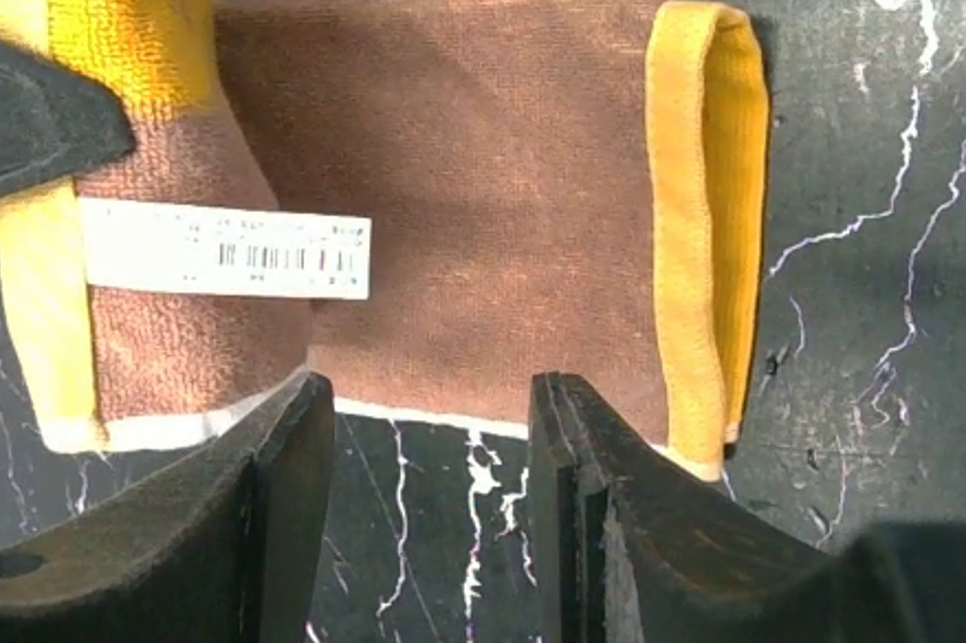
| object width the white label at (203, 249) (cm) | 1.5 |
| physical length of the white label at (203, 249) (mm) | 52 |
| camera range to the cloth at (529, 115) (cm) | 25.5 |
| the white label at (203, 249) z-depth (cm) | 17.6 |
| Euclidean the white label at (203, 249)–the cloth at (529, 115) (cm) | 10.9 |
